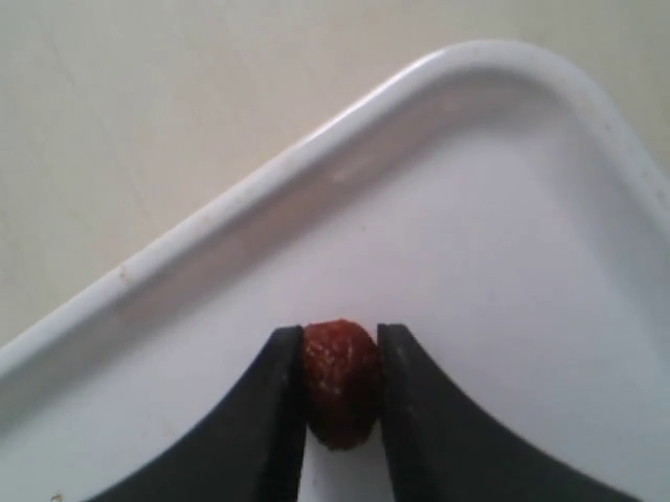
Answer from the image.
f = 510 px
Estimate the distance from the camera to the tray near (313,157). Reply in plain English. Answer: Its depth is about 121mm.
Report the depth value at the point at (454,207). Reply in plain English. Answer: The point at (454,207) sits about 120mm away.
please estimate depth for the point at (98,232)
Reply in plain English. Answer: 135mm or so.
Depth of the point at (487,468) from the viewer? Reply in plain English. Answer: I'd say 64mm.
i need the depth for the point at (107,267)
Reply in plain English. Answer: 134mm, roughly.
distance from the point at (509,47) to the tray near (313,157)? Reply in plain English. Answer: I'd say 50mm.
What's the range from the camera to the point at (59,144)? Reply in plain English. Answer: Around 136mm.
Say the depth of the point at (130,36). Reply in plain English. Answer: 132mm from the camera.
